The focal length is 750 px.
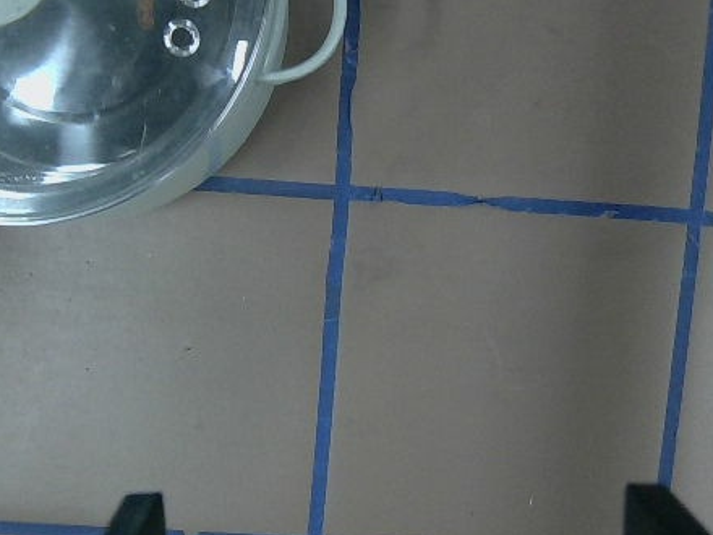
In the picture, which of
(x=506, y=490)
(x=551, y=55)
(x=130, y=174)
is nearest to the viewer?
(x=130, y=174)

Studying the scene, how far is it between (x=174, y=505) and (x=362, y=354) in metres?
0.162

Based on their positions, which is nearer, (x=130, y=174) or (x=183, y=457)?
(x=130, y=174)

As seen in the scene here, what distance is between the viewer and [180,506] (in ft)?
1.672

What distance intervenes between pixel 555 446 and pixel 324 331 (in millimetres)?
176

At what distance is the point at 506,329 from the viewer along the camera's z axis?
0.509 m

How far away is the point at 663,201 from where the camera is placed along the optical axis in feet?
1.657

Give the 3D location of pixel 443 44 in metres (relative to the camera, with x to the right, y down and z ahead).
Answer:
(0.056, -0.143, 0.481)

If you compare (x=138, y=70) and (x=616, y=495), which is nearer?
(x=138, y=70)

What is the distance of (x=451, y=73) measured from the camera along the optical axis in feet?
1.586

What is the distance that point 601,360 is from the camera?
51.7 cm

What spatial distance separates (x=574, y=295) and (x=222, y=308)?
0.767ft

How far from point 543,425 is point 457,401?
0.061 meters

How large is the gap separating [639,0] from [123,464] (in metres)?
0.454

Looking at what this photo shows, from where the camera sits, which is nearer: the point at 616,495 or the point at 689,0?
the point at 689,0

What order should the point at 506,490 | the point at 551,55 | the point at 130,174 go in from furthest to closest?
the point at 506,490, the point at 551,55, the point at 130,174

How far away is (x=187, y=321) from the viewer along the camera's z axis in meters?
0.493

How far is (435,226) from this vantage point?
496 millimetres

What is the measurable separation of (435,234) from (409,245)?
0.061 feet

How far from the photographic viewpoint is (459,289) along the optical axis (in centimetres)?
50.3

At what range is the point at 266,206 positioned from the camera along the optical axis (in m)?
0.487

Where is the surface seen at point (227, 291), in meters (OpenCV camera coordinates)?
(-0.084, 0.015, 0.492)

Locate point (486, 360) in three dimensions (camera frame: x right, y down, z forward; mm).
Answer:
(87, 62, 511)
